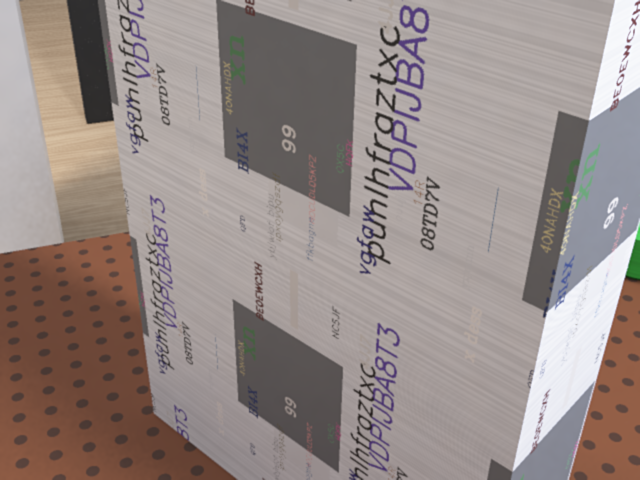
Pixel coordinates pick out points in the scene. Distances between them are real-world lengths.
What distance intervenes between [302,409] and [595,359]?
11.0 centimetres

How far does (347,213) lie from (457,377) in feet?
0.195

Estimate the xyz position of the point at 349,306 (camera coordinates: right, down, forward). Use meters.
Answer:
(0.010, 0.022, 0.267)

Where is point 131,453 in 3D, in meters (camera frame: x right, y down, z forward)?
(-0.090, 0.102, 0.389)

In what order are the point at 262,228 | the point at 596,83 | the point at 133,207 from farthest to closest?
the point at 133,207, the point at 262,228, the point at 596,83

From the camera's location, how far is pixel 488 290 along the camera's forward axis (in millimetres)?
223

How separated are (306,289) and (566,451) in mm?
109

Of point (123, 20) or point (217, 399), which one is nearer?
point (123, 20)

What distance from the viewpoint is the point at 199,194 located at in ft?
0.986

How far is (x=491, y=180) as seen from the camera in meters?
0.207

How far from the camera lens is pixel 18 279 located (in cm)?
50.2

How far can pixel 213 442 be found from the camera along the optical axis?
14.85 inches

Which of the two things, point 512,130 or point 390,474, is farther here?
point 390,474

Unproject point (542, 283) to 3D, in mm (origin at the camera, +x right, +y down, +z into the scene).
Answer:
(57, 11, 209)

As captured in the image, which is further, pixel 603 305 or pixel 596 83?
pixel 603 305

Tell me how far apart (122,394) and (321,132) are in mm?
234

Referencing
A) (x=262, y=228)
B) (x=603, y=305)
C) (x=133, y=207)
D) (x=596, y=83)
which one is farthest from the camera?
(x=133, y=207)

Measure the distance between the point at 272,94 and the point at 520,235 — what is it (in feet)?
0.293

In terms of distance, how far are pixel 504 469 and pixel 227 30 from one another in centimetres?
15.9

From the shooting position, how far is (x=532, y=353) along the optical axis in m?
0.222

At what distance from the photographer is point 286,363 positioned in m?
0.307

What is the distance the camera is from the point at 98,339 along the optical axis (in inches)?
17.97

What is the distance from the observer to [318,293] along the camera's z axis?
276mm
